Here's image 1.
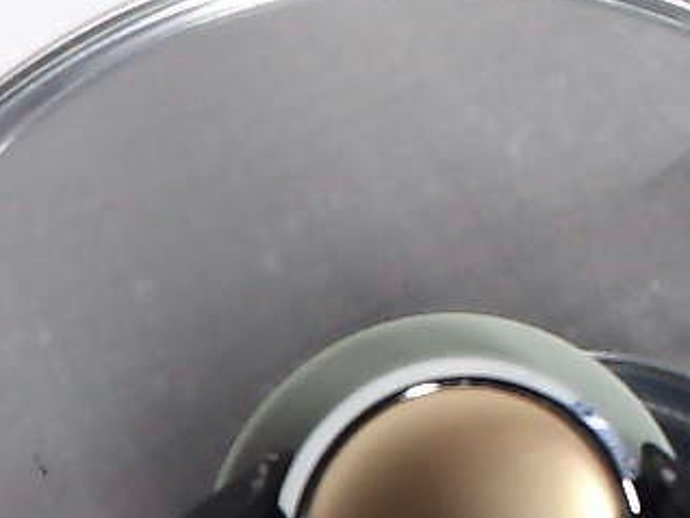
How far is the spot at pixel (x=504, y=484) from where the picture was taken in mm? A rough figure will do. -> That's 106 millimeters.
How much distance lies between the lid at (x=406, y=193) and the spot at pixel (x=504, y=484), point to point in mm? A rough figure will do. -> It's about 493 millimeters.
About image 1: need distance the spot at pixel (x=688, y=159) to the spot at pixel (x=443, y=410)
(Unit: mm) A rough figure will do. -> Looks like 534 millimeters.
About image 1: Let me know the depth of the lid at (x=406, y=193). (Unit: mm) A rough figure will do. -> Somewhere near 595 millimeters.
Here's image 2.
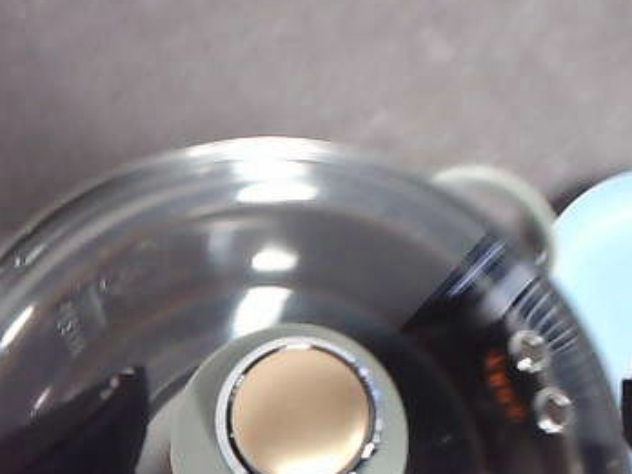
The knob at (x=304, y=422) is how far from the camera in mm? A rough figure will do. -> Looks like 231 millimeters.
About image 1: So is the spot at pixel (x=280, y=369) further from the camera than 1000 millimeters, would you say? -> No
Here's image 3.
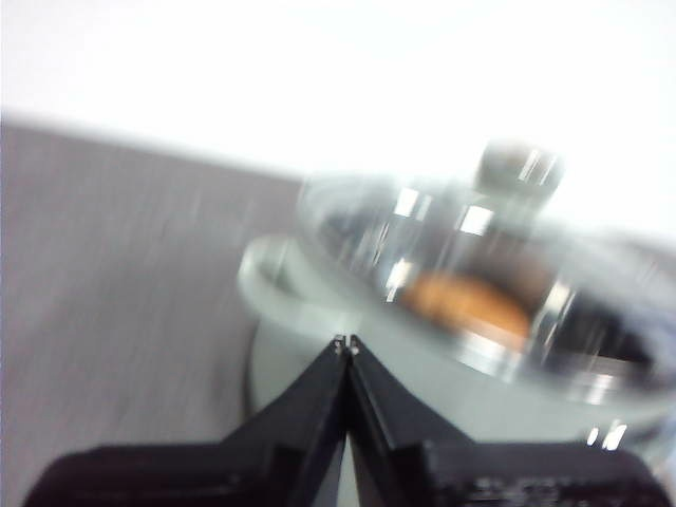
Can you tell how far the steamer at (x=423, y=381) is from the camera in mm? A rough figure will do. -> About 203 millimeters.
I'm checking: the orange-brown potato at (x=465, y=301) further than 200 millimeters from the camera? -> Yes
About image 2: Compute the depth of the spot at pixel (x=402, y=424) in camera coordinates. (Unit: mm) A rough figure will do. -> Roughly 248 millimeters from the viewpoint.
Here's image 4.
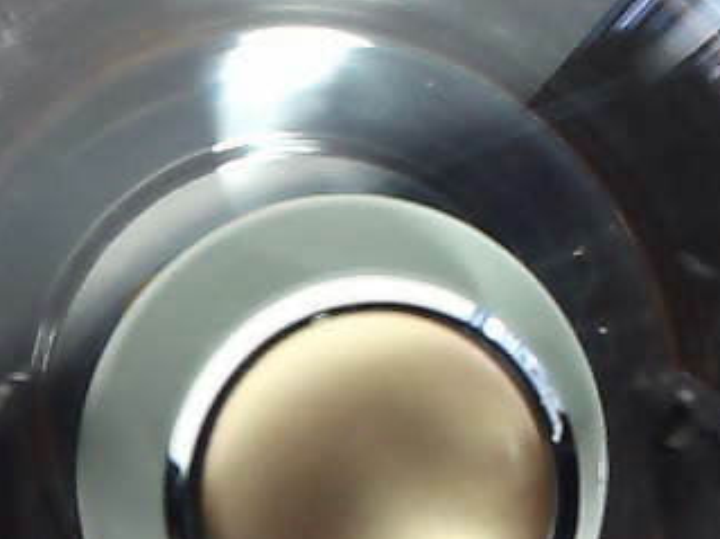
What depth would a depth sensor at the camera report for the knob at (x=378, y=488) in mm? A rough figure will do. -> It's 115 millimeters away.
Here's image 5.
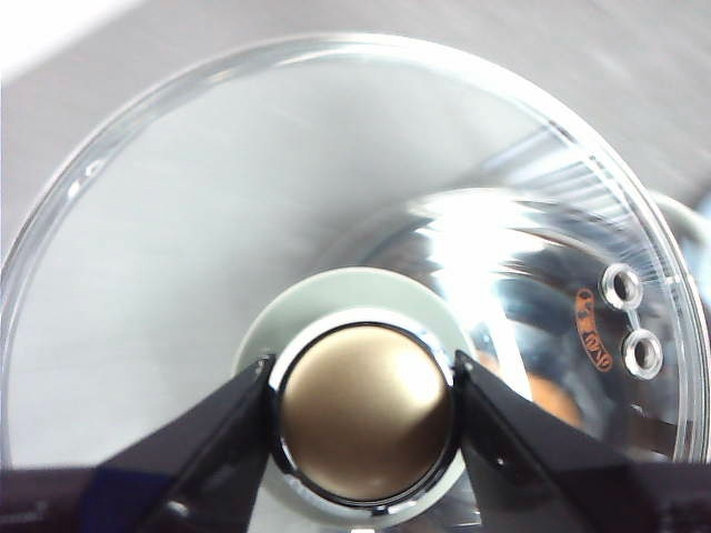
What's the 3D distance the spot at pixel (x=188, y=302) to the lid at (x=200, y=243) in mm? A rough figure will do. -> Approximately 55 millimeters.
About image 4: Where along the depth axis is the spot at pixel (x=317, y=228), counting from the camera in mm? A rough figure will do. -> About 125 millimeters from the camera.
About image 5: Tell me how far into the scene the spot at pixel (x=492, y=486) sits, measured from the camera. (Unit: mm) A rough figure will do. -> The depth is 100 millimeters.
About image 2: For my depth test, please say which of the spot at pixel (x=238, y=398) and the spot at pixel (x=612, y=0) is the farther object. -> The spot at pixel (x=612, y=0) is the farther one.
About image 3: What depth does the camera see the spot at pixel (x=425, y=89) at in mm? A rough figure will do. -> Approximately 777 millimeters.
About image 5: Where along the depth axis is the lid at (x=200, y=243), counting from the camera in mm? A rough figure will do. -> 460 millimeters from the camera.
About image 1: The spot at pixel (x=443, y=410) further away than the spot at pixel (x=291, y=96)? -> No
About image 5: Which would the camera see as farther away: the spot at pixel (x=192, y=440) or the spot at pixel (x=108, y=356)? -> The spot at pixel (x=108, y=356) is further.
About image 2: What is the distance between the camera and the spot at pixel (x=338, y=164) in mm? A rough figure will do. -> Roughly 327 millimeters from the viewpoint.
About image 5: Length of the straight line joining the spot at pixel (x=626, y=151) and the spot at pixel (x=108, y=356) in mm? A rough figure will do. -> ~468 millimeters
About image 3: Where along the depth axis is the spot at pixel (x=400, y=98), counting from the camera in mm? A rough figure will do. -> 775 millimeters, roughly.
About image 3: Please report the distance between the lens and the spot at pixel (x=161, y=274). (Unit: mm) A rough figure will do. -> Depth: 426 millimeters.
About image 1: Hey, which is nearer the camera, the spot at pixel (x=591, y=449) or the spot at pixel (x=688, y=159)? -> The spot at pixel (x=591, y=449) sits closer.
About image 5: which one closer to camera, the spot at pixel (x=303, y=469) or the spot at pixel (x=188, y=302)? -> The spot at pixel (x=303, y=469), it seems.
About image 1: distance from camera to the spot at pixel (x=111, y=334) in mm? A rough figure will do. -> 578 millimeters, roughly.
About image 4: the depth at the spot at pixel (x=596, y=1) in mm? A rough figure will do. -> It's roughly 171 millimeters from the lens.
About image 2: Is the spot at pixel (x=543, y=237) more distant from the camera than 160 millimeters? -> Yes
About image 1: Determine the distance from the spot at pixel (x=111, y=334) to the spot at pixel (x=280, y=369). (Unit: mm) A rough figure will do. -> Around 100 millimeters.
